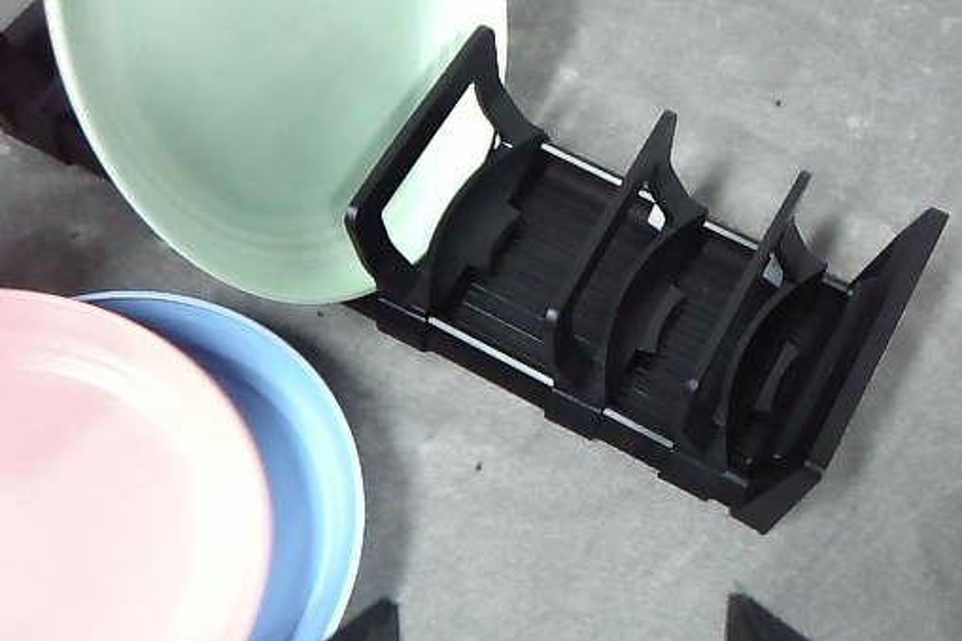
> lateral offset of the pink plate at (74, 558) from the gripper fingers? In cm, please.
18.3 cm left
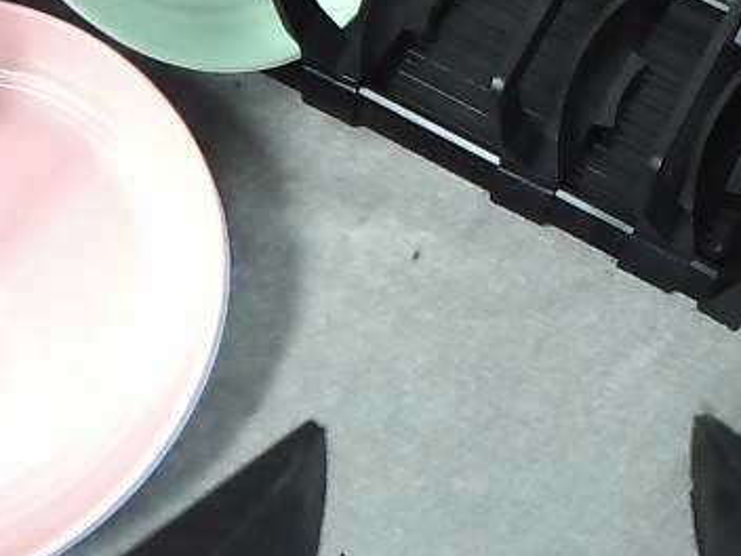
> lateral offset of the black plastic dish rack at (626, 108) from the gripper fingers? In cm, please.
4.2 cm right
